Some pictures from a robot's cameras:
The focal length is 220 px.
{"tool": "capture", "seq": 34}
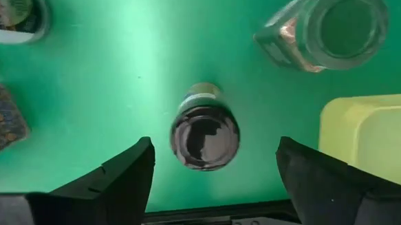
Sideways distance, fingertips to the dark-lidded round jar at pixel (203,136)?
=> left 0.5 centimeters
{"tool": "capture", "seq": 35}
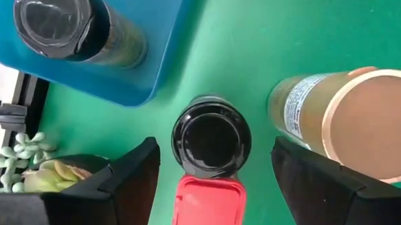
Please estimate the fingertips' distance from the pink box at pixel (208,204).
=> 6.0 centimeters
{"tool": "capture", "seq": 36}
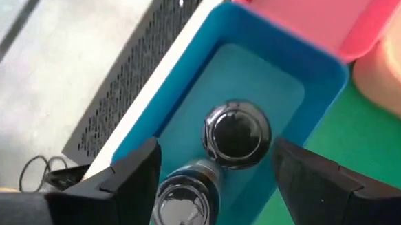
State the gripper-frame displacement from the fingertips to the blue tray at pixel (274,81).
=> right 7.8 centimeters; up 0.2 centimeters; forward 14.6 centimeters
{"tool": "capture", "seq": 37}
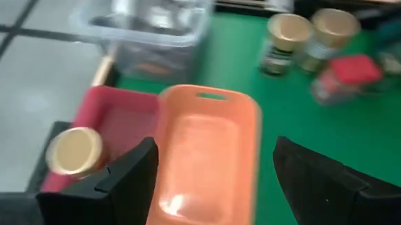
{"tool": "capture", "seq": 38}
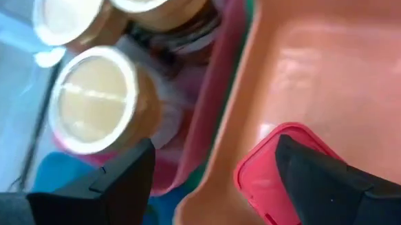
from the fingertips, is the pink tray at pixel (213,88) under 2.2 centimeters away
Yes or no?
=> no
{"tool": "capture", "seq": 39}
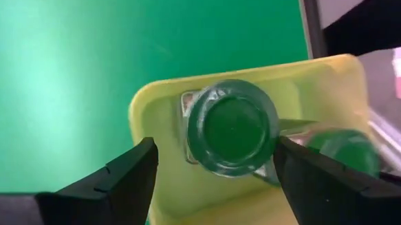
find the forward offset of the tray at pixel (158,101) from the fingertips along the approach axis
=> 9.0 centimeters
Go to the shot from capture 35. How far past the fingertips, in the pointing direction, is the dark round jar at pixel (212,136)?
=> 1.3 centimeters
